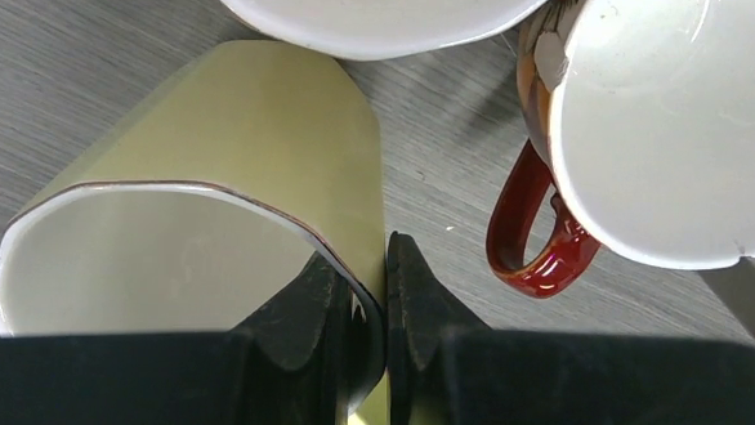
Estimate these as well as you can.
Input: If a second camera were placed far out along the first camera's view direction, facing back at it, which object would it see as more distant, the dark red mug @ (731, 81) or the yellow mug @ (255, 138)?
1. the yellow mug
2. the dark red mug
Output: 1. the yellow mug
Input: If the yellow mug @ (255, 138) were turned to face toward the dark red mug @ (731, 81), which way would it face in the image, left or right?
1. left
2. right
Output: 2. right
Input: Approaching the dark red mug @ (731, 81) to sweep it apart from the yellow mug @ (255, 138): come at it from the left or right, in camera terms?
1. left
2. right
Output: 1. left
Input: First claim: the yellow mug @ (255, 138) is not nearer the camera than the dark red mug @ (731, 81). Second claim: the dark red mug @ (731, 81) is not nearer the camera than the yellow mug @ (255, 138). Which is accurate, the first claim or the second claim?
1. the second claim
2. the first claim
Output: 1. the second claim
